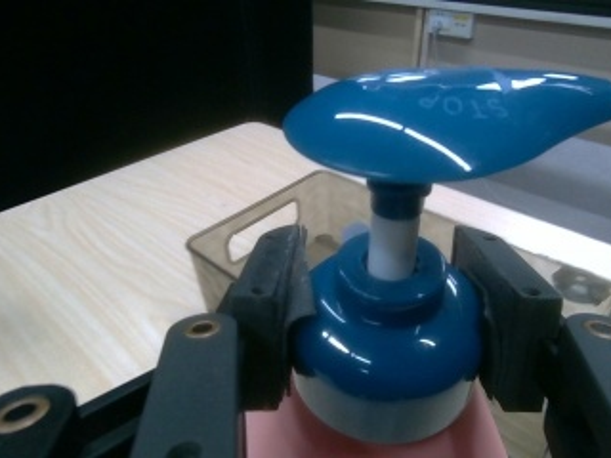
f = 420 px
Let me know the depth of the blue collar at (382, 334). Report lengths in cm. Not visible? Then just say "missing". 7 centimetres.
